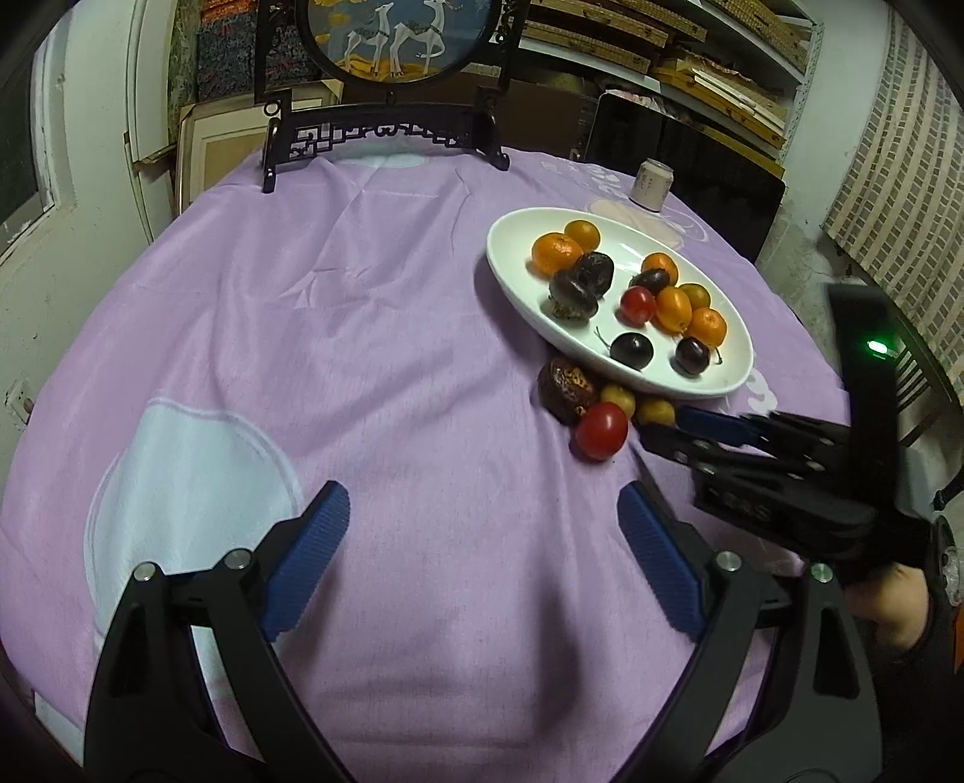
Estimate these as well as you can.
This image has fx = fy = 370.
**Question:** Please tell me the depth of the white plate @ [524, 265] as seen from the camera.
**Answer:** Its depth is about 31.1 cm.

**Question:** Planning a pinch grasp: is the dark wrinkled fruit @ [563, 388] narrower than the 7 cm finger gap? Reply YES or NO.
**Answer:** YES.

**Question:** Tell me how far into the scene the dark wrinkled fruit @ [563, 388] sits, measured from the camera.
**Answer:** Somewhere near 20.7 cm.

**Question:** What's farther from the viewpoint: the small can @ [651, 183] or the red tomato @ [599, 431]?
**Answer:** It would be the small can.

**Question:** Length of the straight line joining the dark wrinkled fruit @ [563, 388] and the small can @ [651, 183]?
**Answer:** My estimate is 54.7 cm.

